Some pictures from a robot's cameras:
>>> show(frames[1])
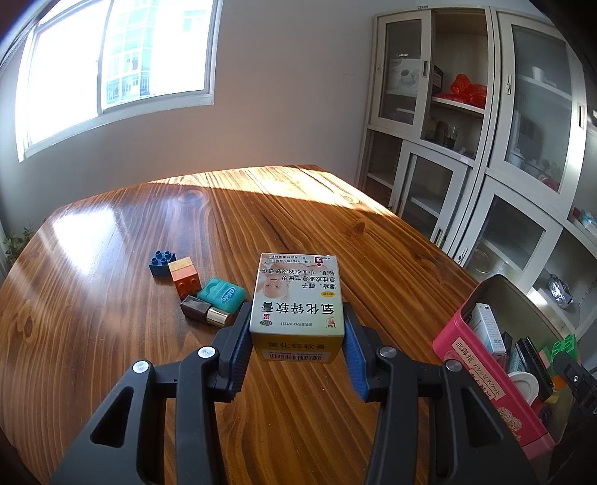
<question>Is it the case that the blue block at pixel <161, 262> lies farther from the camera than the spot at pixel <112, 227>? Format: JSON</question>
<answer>{"result": false}</answer>
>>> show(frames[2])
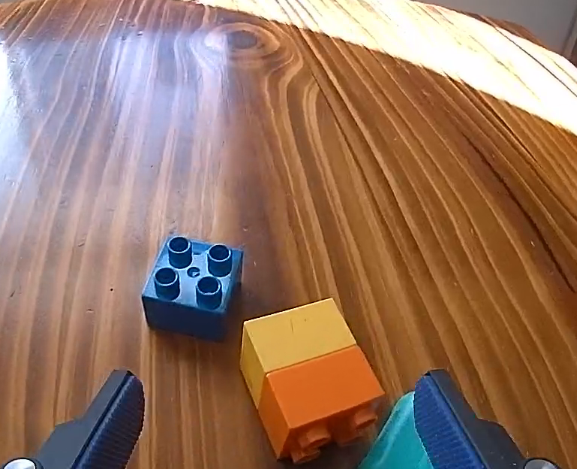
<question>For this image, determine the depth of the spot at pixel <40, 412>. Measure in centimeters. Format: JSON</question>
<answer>{"result_cm": 13.8}</answer>
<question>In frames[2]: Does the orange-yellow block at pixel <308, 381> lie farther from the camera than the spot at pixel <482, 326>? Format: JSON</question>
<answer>{"result": false}</answer>
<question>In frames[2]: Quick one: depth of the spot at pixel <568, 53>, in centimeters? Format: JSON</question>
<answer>{"result_cm": 116.8}</answer>
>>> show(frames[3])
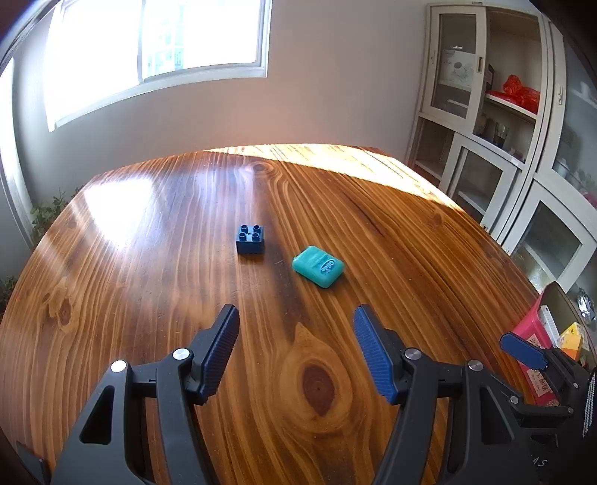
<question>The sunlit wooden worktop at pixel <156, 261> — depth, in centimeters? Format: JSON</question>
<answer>{"result_cm": 25.8}</answer>
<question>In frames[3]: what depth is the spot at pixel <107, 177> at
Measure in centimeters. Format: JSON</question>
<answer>{"result_cm": 47.5}</answer>
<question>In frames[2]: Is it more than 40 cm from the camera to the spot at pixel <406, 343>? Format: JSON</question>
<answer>{"result": false}</answer>
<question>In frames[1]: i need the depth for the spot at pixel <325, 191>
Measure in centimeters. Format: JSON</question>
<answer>{"result_cm": 58.1}</answer>
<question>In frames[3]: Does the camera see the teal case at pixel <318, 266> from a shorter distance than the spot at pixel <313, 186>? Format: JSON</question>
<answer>{"result": true}</answer>
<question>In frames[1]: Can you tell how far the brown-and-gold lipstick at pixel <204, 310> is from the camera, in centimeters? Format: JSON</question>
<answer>{"result_cm": 22.4}</answer>
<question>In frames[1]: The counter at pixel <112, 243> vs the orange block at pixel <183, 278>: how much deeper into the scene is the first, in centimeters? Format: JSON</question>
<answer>{"result_cm": 8.9}</answer>
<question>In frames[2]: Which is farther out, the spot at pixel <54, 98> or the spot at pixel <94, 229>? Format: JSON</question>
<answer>{"result": "spot at pixel <54, 98>"}</answer>
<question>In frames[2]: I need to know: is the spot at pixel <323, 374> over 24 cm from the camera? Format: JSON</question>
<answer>{"result": false}</answer>
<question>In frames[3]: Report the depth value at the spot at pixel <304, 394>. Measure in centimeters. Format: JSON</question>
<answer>{"result_cm": 16.0}</answer>
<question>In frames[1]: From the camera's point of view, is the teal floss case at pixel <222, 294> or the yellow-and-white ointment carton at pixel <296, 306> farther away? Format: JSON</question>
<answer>{"result": "teal floss case"}</answer>
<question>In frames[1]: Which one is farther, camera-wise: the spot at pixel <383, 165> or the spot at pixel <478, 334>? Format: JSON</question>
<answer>{"result": "spot at pixel <383, 165>"}</answer>
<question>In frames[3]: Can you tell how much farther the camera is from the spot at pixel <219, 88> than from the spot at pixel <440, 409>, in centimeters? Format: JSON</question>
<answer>{"result_cm": 72.8}</answer>
